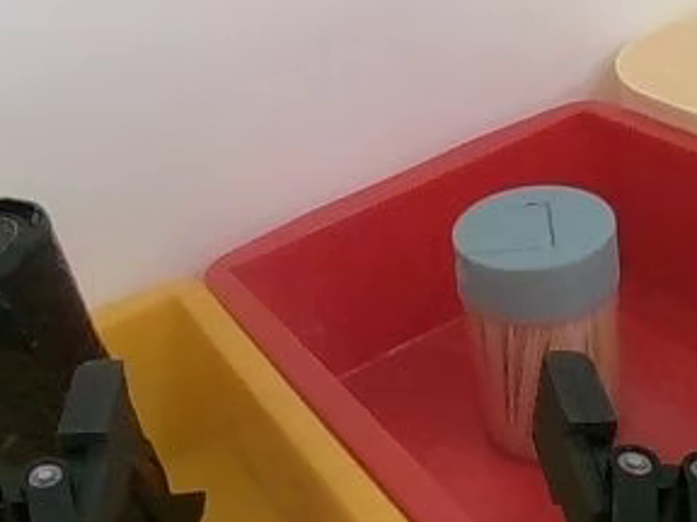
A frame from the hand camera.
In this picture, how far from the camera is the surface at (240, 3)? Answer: 33.7 cm
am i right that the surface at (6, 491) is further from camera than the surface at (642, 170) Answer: No
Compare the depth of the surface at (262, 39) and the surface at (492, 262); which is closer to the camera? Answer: The surface at (492, 262)
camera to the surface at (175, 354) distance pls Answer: 34.8 cm
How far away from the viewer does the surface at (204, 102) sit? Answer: 34.2 cm
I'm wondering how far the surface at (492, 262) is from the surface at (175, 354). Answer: 12.5 cm
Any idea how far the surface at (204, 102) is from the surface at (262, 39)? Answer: 3.1 cm
